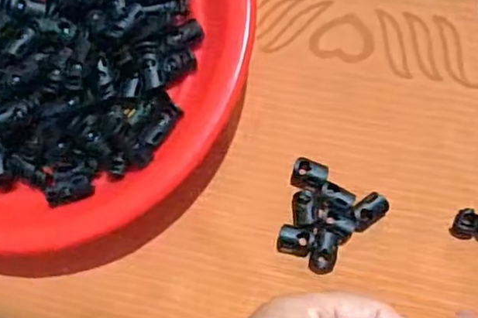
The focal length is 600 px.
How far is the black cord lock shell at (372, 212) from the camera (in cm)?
33.6
